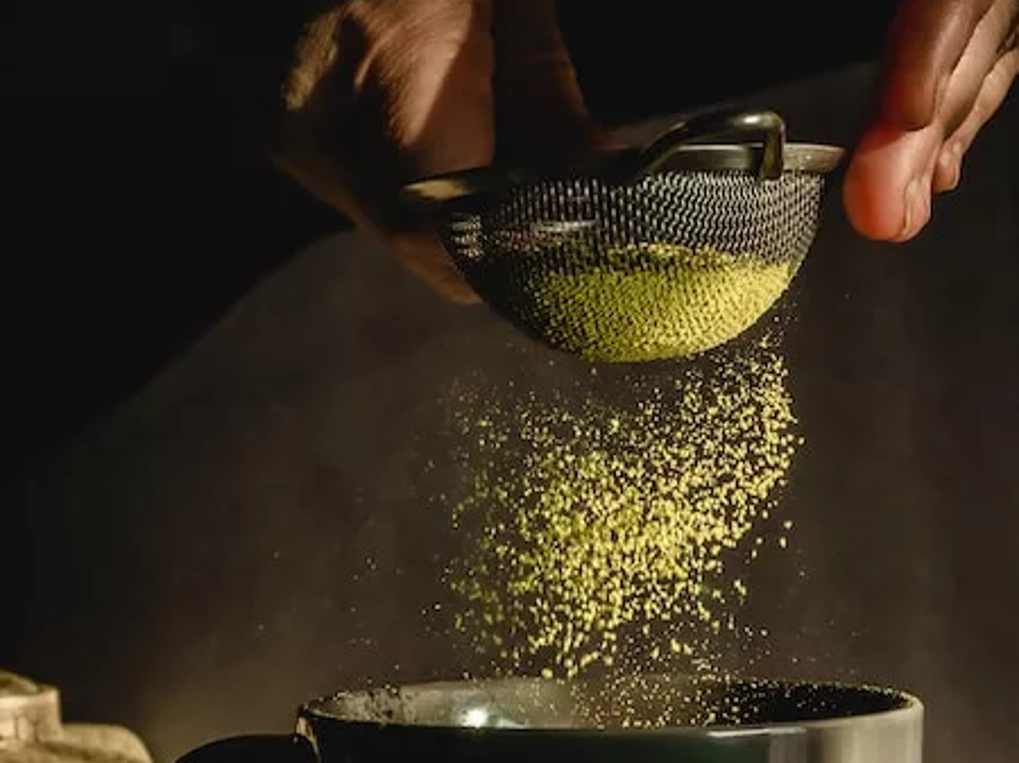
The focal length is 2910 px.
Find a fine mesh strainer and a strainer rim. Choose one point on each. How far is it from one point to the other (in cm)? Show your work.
Fine mesh strainer: pixel (639, 238), depth ≈ 55.7 cm
Strainer rim: pixel (587, 170), depth ≈ 53.8 cm
Difference in the image plane ≈ 1.4 cm
Depth difference = 55.7 - 53.8 = 1.9 cm
Straight-line distance = sqrt(difference in the image plane^2 + depth difference^2) = sqrt(1.4^2 + 1.9^2) = 2.4 cm
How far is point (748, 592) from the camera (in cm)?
70.1
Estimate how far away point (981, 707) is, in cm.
70.7
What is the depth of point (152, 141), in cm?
69.9
